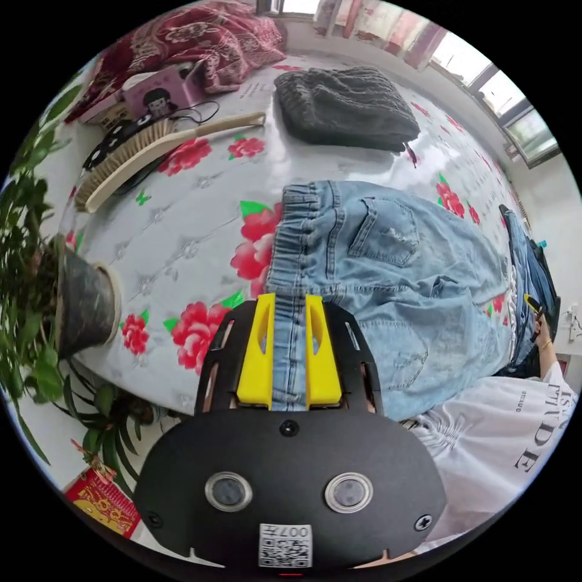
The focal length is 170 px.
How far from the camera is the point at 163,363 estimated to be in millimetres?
249

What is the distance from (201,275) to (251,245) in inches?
3.99

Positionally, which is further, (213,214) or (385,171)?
(385,171)

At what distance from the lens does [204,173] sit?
28.0 cm

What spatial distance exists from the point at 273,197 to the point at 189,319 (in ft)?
0.885

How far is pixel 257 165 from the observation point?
291mm

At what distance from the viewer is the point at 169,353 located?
25.3 cm

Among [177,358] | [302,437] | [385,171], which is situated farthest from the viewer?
[385,171]

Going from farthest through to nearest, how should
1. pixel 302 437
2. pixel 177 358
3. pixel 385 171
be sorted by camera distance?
pixel 385 171, pixel 177 358, pixel 302 437

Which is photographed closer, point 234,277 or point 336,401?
point 336,401

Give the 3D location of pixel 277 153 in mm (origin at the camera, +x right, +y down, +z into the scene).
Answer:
(-32, -314, 298)

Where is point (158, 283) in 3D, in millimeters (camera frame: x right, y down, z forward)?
(-253, -23, 263)

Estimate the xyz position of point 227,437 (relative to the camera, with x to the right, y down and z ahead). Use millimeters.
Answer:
(-21, 46, 42)

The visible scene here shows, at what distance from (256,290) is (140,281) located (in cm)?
24.5

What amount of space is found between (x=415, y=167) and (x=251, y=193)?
19.35 inches

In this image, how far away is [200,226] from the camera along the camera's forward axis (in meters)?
0.274

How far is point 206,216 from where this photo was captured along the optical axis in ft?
0.906

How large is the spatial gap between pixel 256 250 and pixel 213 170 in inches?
8.59

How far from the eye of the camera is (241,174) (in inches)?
11.30

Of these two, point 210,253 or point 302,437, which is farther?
point 210,253

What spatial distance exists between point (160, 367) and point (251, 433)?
1.063 feet

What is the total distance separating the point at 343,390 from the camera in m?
0.063

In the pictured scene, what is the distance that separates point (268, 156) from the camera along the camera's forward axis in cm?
29.5
